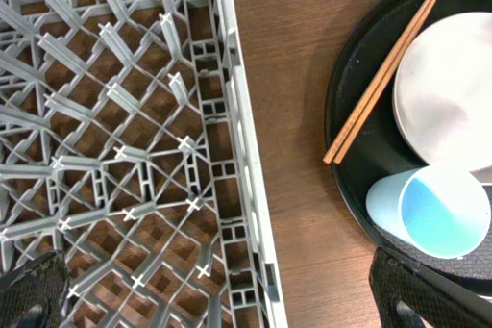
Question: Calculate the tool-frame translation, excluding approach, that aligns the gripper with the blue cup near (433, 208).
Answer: right: 0.208 metres, then down: 0.107 metres

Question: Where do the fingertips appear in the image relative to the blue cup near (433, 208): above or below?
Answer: below

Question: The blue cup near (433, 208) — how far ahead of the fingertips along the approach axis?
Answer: 0.179 metres

